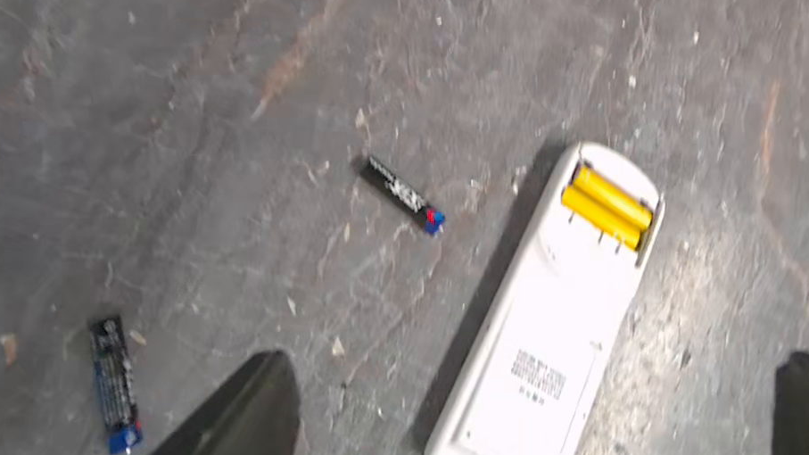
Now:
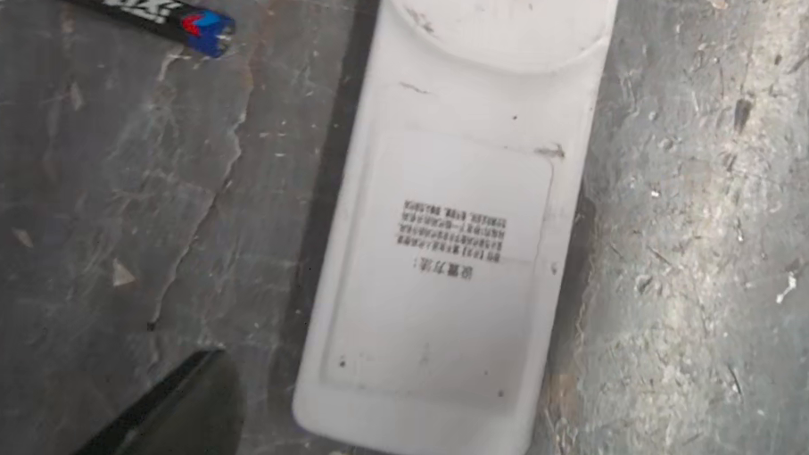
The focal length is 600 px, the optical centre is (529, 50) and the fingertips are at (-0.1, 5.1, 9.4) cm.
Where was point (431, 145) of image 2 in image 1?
[538, 322]
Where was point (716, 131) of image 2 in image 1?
[671, 363]
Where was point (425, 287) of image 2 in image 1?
[518, 403]
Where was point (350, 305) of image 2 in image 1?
[478, 401]
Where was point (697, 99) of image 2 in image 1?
[665, 341]
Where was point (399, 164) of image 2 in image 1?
[520, 327]
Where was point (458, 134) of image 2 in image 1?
[552, 320]
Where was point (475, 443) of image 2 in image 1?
out of view
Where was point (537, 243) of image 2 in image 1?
[578, 396]
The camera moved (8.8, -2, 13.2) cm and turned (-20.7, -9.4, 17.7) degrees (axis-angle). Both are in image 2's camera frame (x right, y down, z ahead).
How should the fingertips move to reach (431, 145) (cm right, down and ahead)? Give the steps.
Match in image 1: (538, 322)
Lens distortion: small
Without the rotation = (538, 322) rotated by (20.7, 9.4, -17.7) degrees = (678, 66)
Disparity in x = 678 - 431 = 247 px
Pixels from centre = 678 - 529 = 149 px
Depth = (focal length * move right - pixels from centre * move ahead) / disparity = (600 * 8.8 - 149 * 13.2) / 247 = (5280 - 1966.8) / 247 = 3313.2 / 247 = 13.4 cm
Right of the camera = (x - centre x) * depth / focal length = (431 - 529) * 13.4 / 600 = -2.2 cm
Down from the camera = (y - centre y) * depth / focal length = (145 - 50) * 13.4 / 600 = 2.1 cm
Offset = (right, down, depth) - fingertips = (-2.2, 2.1, 13.4) - (-0.1, 5.1, 9.4) = (-2.1, -3.0, 4.0) cm
Would closing now pinch that exact spot? no
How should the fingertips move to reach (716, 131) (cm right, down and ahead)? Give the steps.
Match in image 1: (671, 363)
Lens distortion: small
Without the rotation = (671, 363) rotated by (20.7, 9.4, -17.7) degrees = (814, 67)
Disparity in x = 814 - 716 = 98 px
Pixels from centre = 814 - 529 = 285 px
Depth = (focal length * move right - pixels from centre * move ahead) / disparity = (600 * 8.8 - 285 * 13.2) / 98 = (5280 - 3762) / 98 = 1518 / 98 = 15.5 cm
Right of the camera = (x - centre x) * depth / focal length = (716 - 529) * 15.5 / 600 = 4.8 cm
Down from the camera = (y - centre y) * depth / focal length = (131 - 50) * 15.5 / 600 = 2.1 cm
Offset = (right, down, depth) - fingertips = (4.8, 2.1, 15.5) - (-0.1, 5.1, 9.4) = (4.9, -3.0, 6.1) cm
Would closing now pinch that exact spot? no
